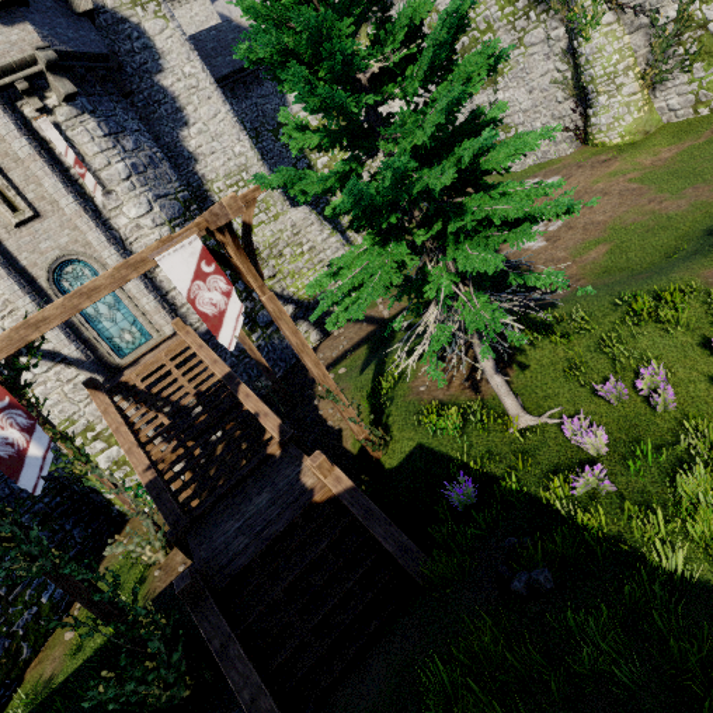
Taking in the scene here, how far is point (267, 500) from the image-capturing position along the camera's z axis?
9.75 metres

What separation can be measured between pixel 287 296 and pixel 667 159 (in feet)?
60.1

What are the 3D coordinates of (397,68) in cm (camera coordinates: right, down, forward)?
(73, -504, 760)

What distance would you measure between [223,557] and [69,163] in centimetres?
1400

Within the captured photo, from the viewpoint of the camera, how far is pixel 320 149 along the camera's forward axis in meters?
8.48

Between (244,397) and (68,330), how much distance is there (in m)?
7.68

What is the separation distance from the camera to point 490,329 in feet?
23.0

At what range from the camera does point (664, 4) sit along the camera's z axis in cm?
1815

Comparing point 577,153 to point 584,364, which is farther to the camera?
point 577,153

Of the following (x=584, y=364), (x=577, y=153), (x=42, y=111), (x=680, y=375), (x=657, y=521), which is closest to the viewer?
(x=657, y=521)

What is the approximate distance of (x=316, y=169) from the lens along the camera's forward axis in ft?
102

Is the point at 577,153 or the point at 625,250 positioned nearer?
the point at 625,250

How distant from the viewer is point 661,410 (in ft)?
27.5

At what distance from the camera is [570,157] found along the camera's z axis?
2341 cm

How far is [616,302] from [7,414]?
1281 cm

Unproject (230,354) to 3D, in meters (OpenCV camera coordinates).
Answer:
(-5.08, -0.13, 18.62)

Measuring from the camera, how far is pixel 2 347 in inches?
288

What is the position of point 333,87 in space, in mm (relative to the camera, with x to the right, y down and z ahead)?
(-352, -4233, 6919)

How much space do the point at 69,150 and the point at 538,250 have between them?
1730 cm

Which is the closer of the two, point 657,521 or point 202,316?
point 657,521

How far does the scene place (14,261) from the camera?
1496cm

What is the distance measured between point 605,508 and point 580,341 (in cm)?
517

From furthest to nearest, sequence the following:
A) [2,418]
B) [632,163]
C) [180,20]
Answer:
[180,20]
[632,163]
[2,418]
